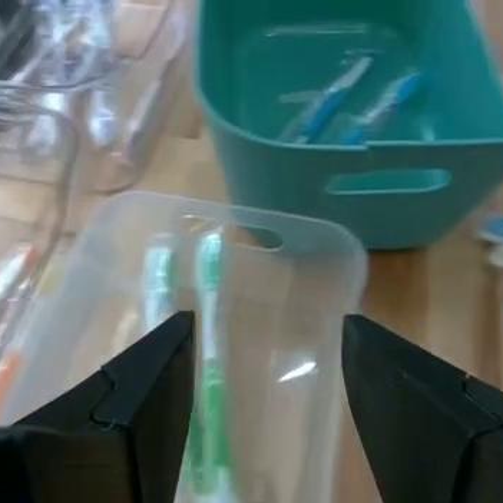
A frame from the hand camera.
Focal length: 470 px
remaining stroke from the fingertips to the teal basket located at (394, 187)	146 mm
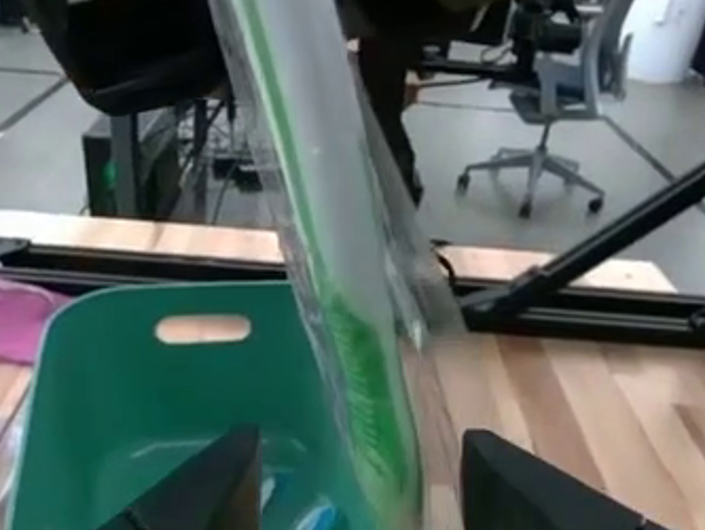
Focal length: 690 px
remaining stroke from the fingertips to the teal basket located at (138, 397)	331 mm
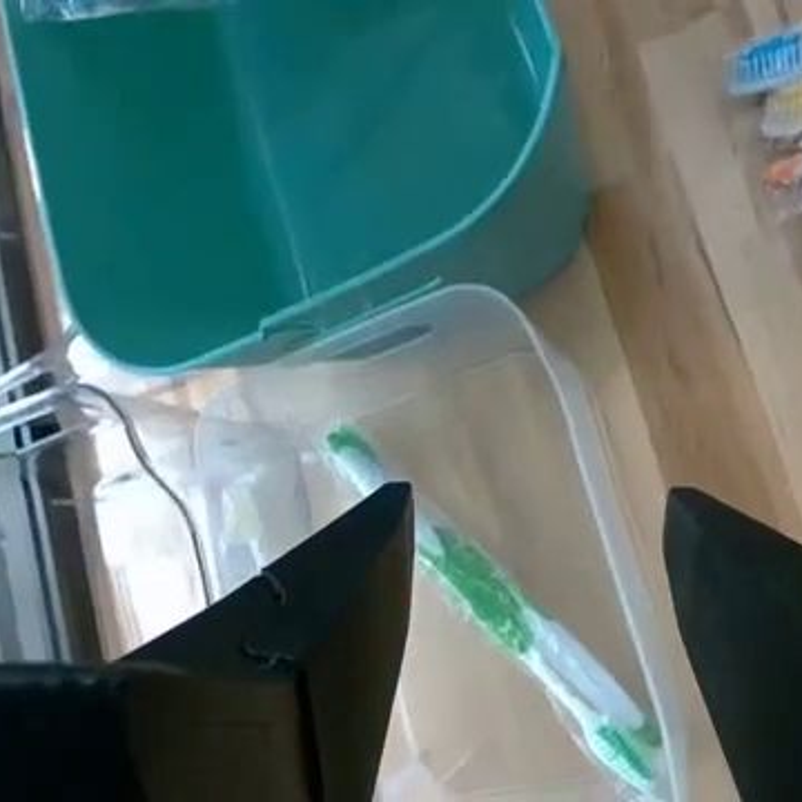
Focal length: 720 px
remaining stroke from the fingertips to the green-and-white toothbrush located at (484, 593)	165 mm
